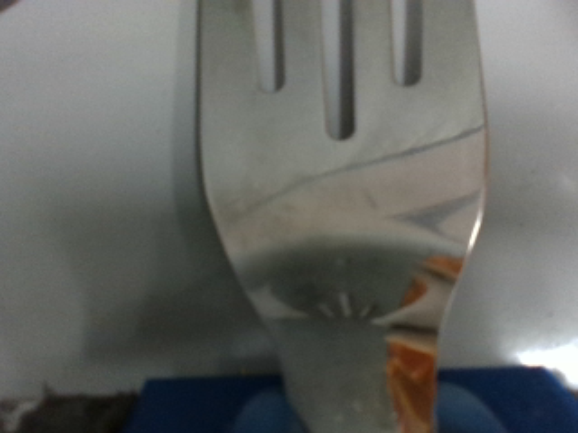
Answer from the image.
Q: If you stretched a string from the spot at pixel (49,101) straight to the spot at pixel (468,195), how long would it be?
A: 0.068 meters
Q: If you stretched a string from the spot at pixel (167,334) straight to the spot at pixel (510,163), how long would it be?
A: 0.058 meters
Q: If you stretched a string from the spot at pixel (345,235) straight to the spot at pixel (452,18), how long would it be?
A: 0.039 meters
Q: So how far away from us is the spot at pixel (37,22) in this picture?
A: 0.093 meters
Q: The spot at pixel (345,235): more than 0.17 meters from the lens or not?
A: No
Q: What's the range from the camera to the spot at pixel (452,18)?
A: 0.087 meters
